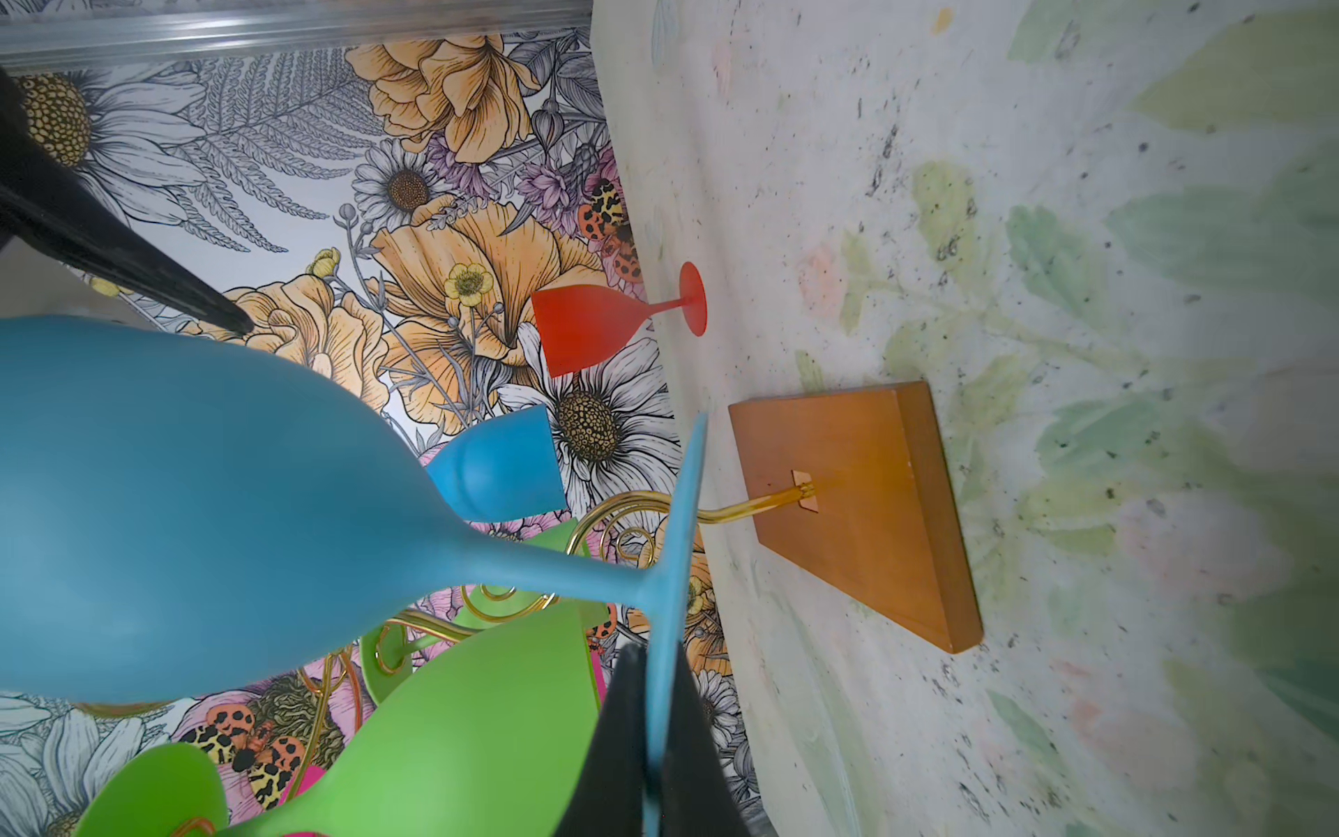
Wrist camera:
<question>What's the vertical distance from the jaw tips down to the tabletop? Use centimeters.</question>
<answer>16.8 cm.</answer>
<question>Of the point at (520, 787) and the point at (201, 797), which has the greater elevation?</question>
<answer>The point at (201, 797).</answer>
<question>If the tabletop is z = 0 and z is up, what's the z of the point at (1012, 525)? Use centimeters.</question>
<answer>0.0 cm.</answer>
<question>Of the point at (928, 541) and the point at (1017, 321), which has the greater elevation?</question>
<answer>The point at (928, 541).</answer>
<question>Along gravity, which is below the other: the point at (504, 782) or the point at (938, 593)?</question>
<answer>The point at (938, 593).</answer>
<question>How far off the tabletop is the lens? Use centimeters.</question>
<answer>17.5 cm.</answer>
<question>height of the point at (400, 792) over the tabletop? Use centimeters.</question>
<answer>25.1 cm.</answer>
